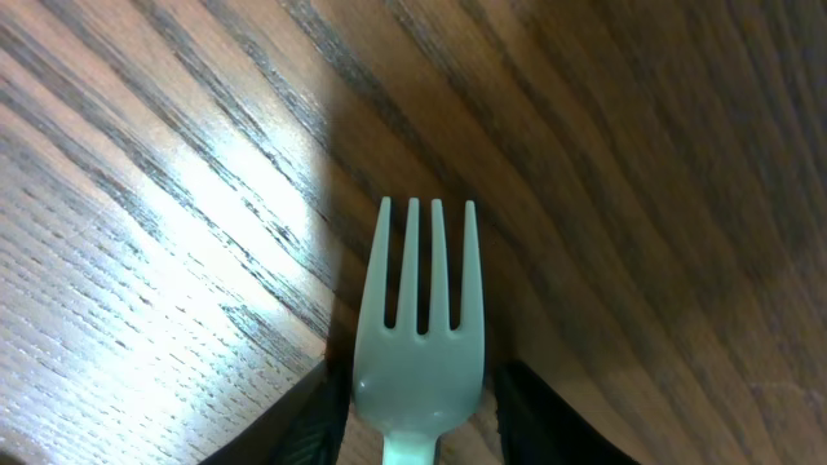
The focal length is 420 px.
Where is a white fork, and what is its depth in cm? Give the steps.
Pixel: (418, 370)
Endpoints: (358, 329), (484, 335)
Apparent span = sqrt((484 - 358)**2 + (335 - 329)**2) = 126 px
Real span ~ 2.5 cm
Distance = focal length * real span / apparent span = 420 * 2.5 / 126 = 8.3 cm
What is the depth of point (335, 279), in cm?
8.7
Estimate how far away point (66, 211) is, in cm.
7.9
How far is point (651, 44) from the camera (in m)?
0.070
